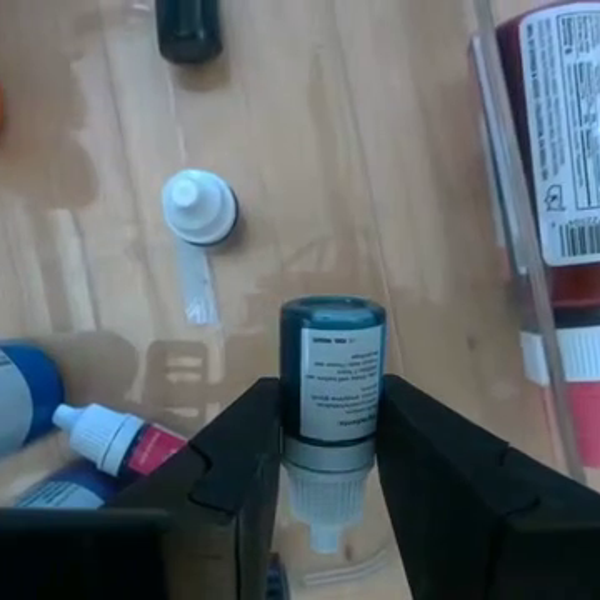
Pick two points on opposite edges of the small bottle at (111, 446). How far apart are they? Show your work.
Real size ≈ 1.7 cm
Edge pixels: (102, 468), (126, 414)
Size in the image = √((126 - 102)² + (468 - 414)²) = 59 px
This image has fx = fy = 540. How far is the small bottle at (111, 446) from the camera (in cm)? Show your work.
Distance = focal length × real size / size in the image = 540 × 1.7 / 59 = 15.6 cm
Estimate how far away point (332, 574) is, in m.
0.170
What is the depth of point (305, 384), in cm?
9.1
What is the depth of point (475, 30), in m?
0.170
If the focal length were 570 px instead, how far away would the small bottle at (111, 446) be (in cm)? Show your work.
Distance = focal length × real size / size in the image = 570 × 1.7 / 59 = 16.4 cm
